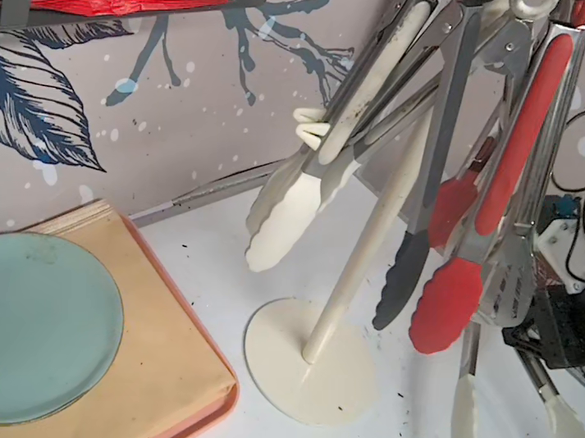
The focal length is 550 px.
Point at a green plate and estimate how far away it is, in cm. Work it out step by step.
Pixel: (11, 312)
Edges: (8, 234), (8, 424)
Span in pixels = 424 − 234 = 190 px
True span ≈ 18.5 cm
Depth = focal length × true span ÷ span in pixels = 550 × 18.5 ÷ 190 = 53.6 cm
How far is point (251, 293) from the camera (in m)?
0.630
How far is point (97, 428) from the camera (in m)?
0.468
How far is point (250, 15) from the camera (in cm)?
67.8
